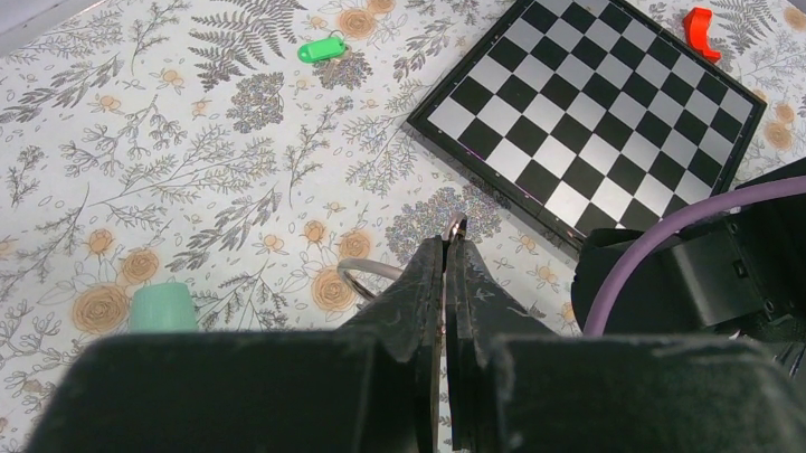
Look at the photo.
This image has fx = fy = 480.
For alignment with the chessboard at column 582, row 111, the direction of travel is right.
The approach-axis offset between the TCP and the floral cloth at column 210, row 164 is 0.217 m.
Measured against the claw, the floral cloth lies left.
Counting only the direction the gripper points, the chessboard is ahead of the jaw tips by 0.319 m.
